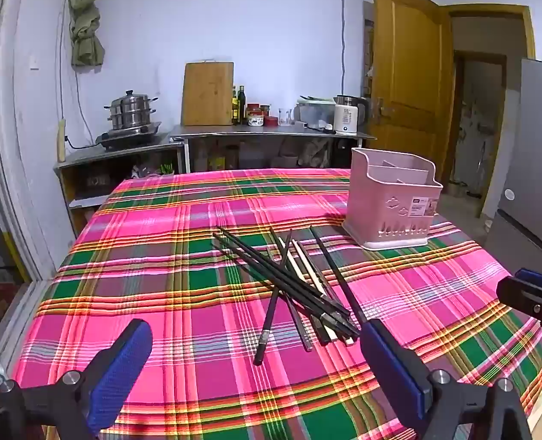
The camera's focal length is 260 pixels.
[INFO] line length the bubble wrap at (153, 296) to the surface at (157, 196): not in frame
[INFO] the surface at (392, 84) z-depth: 1.46 metres
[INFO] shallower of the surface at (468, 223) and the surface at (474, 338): the surface at (474, 338)
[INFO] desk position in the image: (175, 397)
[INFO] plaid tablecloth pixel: (157, 247)
